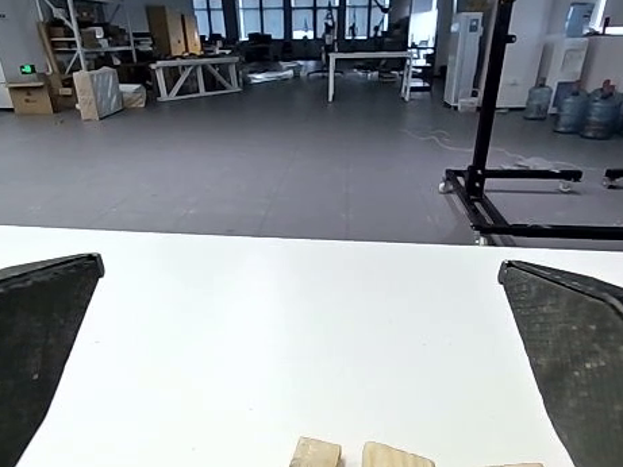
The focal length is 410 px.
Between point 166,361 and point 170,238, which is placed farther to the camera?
point 170,238

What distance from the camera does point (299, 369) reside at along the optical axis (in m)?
0.299

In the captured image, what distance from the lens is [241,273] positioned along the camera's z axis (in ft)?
1.371

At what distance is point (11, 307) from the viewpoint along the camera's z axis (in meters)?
0.066

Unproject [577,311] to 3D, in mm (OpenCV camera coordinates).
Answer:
(46, 13, 71)

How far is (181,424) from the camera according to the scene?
25.7cm

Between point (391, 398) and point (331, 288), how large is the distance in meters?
0.137

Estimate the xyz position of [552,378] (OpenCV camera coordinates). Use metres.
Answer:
(0.046, 0.028, 0.078)

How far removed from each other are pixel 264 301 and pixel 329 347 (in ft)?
0.274

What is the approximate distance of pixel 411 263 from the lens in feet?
1.415

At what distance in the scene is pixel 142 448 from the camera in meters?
0.241

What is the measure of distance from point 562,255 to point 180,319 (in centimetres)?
39.5

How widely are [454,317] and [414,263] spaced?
0.092 meters

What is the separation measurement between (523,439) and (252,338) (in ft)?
0.646

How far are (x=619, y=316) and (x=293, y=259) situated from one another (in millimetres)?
386

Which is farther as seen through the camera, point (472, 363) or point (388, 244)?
point (388, 244)

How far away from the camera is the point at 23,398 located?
0.231 ft

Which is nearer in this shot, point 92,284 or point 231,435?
point 92,284

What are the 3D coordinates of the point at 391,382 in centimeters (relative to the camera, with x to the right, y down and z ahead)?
(5.6, 10.4, 28.5)

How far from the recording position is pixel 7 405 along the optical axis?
66mm

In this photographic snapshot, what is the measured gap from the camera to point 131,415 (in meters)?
0.264

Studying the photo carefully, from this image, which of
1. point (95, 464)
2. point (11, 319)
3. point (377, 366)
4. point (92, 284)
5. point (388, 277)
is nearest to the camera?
point (11, 319)

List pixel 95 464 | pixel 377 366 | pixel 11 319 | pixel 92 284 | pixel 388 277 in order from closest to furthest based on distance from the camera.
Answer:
pixel 11 319 < pixel 92 284 < pixel 95 464 < pixel 377 366 < pixel 388 277
